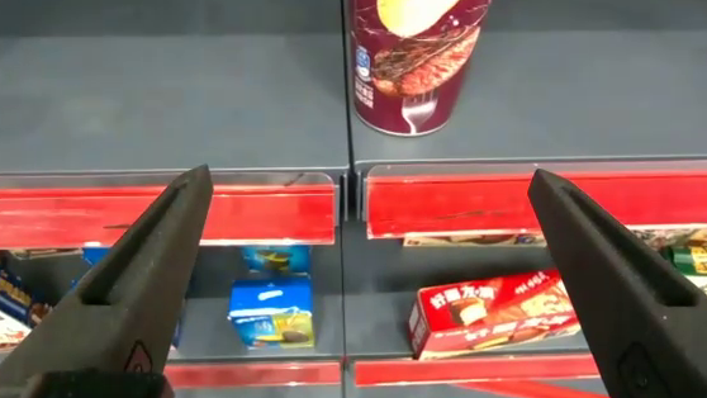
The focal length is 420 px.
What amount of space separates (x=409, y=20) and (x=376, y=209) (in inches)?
4.17

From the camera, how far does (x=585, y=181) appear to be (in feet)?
0.811

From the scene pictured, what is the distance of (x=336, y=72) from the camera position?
295mm

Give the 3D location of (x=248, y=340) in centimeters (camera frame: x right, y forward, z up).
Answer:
(-13.7, 53.9, -18.5)

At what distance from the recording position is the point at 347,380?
23.69 inches

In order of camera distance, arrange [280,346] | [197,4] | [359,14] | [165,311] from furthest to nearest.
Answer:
[280,346] > [197,4] > [359,14] > [165,311]

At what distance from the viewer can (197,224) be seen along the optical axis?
0.109 meters

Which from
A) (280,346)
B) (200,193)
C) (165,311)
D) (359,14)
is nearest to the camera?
(165,311)

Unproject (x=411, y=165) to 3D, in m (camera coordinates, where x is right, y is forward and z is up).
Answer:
(0.034, 0.246, 0.020)

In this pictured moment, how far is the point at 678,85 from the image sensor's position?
0.953ft

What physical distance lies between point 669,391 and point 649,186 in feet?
0.720

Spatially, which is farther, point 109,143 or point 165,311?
point 109,143

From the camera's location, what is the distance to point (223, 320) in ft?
1.975

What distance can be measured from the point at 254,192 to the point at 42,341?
0.579 feet

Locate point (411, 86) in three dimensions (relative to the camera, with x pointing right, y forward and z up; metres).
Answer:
(0.032, 0.230, 0.063)

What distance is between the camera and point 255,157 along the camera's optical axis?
24.8 centimetres

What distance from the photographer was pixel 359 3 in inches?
8.15

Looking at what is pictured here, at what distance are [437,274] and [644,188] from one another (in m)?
0.422

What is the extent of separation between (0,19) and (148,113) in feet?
0.635

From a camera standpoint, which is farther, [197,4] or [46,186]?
[197,4]

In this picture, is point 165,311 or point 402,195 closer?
point 165,311

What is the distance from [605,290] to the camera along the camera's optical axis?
0.296 feet

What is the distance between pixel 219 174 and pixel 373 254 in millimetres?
455
